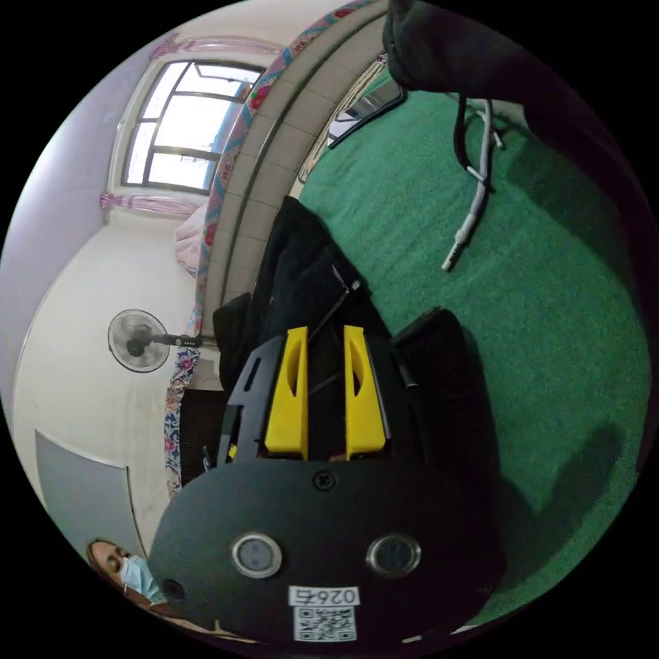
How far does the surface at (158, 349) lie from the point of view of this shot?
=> 51.7 in
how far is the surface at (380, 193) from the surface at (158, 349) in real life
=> 77.8 in
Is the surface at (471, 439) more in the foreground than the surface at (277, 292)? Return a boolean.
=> True
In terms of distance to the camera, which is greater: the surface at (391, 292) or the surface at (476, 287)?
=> The surface at (391, 292)
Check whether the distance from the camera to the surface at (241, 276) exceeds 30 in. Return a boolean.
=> True
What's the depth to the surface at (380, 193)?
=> 8.2 in
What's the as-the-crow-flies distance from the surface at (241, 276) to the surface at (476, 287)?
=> 68.2 in
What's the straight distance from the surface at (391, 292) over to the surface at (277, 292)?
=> 11.3 in
